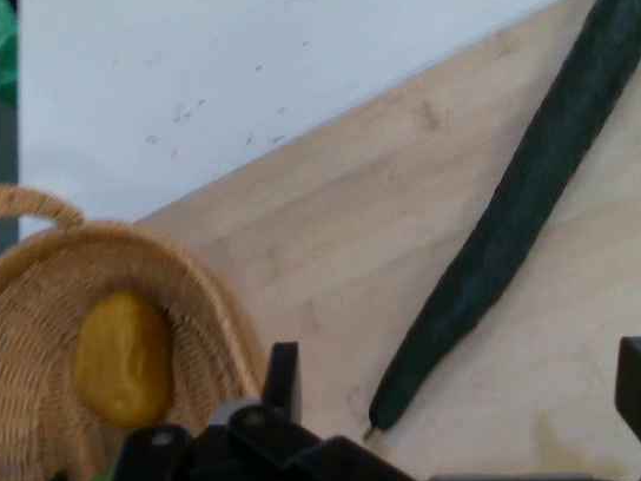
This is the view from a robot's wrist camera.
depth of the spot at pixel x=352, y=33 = 22 inches
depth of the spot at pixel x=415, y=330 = 18 inches
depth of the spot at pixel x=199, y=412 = 20 inches
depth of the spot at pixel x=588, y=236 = 18 inches
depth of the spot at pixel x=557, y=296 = 18 inches
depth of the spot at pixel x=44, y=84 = 26 inches
